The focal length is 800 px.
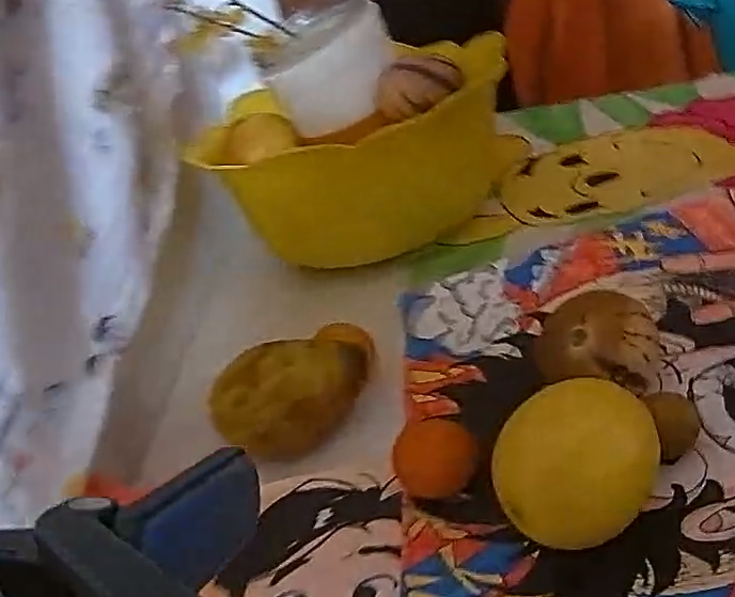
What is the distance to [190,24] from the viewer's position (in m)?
0.484

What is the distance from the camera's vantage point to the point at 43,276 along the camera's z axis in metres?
0.316

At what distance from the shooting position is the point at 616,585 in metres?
0.240

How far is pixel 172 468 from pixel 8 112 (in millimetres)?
183

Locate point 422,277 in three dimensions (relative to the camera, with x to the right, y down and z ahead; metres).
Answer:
(0.032, -0.012, 0.465)

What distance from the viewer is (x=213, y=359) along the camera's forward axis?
45.6 centimetres

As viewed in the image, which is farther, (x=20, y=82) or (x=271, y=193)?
(x=271, y=193)

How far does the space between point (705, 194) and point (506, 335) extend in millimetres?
138

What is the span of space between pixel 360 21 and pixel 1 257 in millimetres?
263

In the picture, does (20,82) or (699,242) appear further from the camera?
(699,242)

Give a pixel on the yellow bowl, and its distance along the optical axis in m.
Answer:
(361, 191), 0.444 m

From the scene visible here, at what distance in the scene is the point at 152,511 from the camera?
111mm

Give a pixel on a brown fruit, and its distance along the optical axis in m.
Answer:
[601, 341], 0.303 m

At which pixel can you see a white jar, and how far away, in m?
(334, 63), 0.441 m

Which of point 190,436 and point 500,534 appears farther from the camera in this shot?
point 190,436

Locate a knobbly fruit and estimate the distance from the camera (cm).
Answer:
(288,396), 33.9 cm

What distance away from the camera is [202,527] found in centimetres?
11.9

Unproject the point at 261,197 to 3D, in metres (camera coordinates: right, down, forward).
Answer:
(-0.063, -0.059, 0.462)

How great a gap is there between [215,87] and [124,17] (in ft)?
0.438

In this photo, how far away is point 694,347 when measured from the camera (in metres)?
0.334

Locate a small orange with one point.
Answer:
(436,458)

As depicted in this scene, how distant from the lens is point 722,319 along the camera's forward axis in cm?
34.2

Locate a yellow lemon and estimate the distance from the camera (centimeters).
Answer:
(575, 464), 24.3 centimeters
